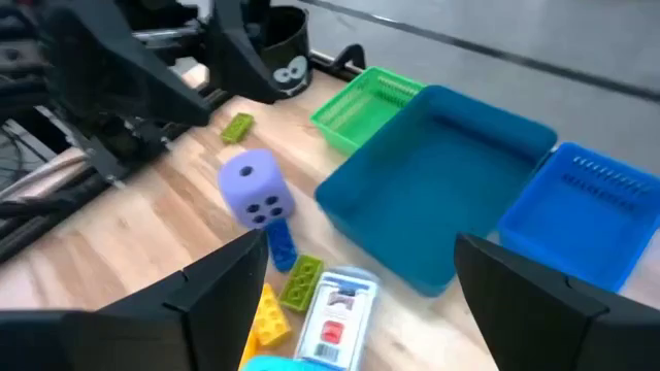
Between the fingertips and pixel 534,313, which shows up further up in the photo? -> The fingertips
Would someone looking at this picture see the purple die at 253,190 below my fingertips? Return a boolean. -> False
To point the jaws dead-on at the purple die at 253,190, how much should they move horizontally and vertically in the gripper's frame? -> 107 mm left, then 93 mm down
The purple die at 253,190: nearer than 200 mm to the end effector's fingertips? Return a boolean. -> False
